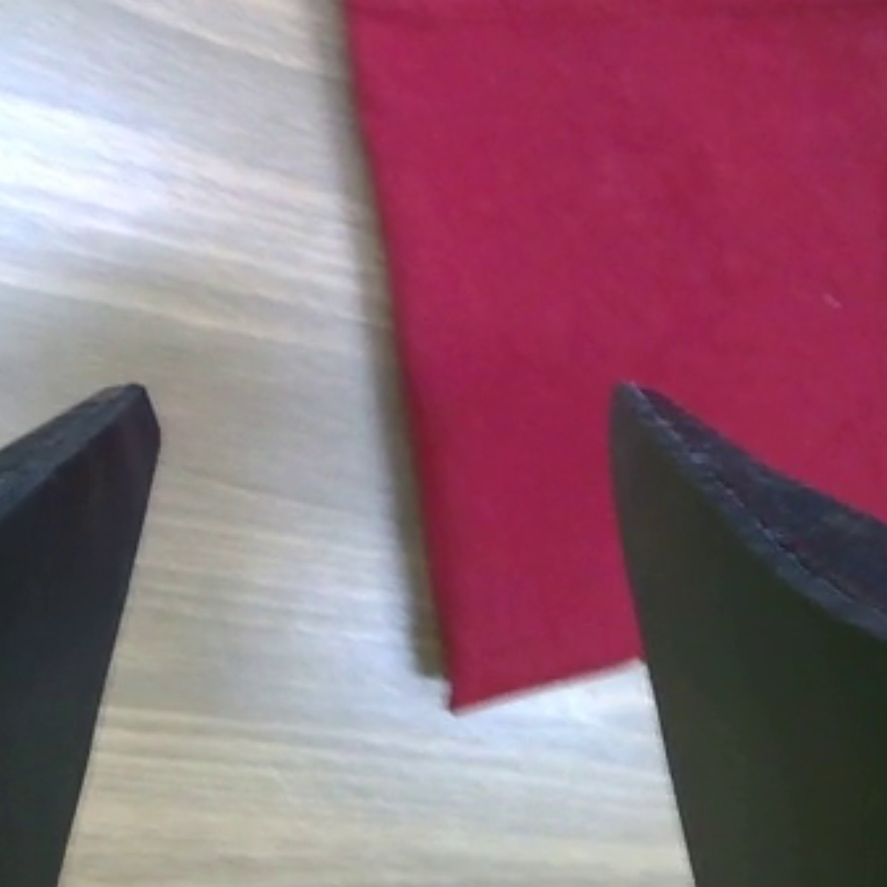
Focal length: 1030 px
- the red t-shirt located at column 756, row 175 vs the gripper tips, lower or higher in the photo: higher
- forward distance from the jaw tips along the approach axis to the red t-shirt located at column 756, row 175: 12.3 cm
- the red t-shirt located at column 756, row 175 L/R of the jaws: right
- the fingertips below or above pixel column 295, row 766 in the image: above
